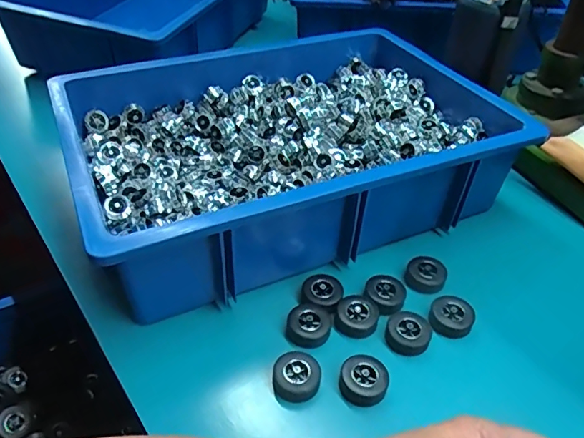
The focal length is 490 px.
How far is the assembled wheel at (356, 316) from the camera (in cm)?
42.5
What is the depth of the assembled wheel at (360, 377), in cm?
37.8
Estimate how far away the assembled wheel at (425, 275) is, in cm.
46.3
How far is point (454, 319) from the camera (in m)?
0.421
